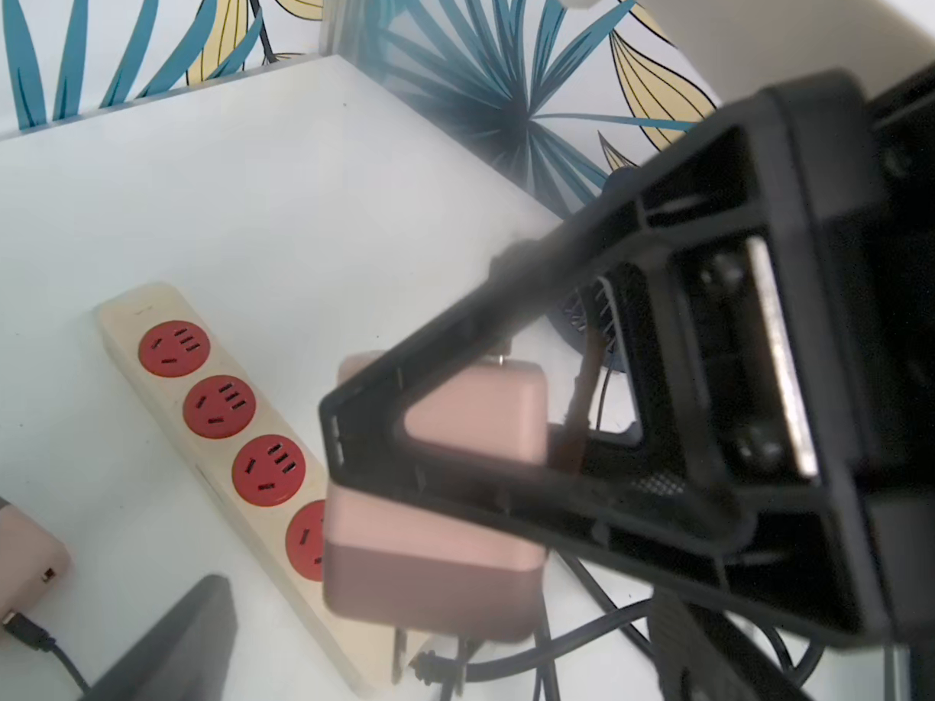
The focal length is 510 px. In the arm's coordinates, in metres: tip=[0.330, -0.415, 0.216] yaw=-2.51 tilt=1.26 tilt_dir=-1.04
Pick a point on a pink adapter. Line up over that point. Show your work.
Pink adapter: at (422, 569)
Spot straight below the gripper: (439, 593)
Offset right in the image ≈ -0.005 m
Offset up in the image ≈ 0.001 m
Image right, in the arm's axes = (cos(yaw), sin(yaw)) = (cos(-2.51), sin(-2.51)) = (-0.807, -0.590)
Image up, in the arm's axes = (-sin(yaw), cos(yaw)) = (0.590, -0.807)
Move = offset right * image right + offset up * image up = -0.005 * (-0.807, -0.590) + 0.001 * (0.590, -0.807) = (0.005, 0.002) m
Target = tip + move = (0.330, -0.415) + (0.005, 0.002) = (0.335, -0.413) m
Length of the move = sqrt(0.005^2 + 0.002^2) = 0.005 m
Lined up before moving (within 0.02 m)? 0.005 < 0.02, so yes
